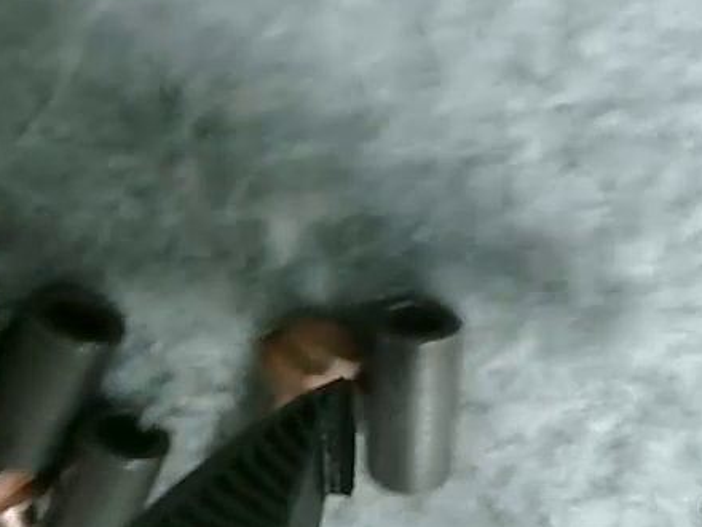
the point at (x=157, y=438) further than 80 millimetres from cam yes
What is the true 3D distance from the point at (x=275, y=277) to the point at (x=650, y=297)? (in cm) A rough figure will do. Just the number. 7
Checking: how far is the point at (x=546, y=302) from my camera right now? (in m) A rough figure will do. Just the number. 0.13
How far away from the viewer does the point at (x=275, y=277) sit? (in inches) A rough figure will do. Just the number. 5
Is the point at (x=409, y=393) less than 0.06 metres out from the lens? no
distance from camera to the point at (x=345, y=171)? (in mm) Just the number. 123
